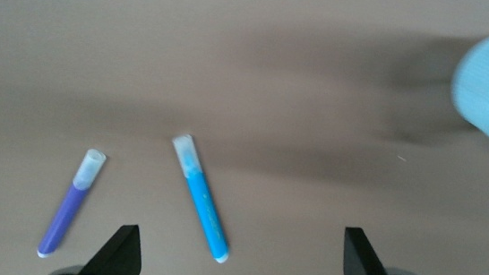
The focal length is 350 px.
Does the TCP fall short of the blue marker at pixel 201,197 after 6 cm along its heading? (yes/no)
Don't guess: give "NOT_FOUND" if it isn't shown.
yes
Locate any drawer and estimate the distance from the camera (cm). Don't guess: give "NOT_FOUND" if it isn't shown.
NOT_FOUND
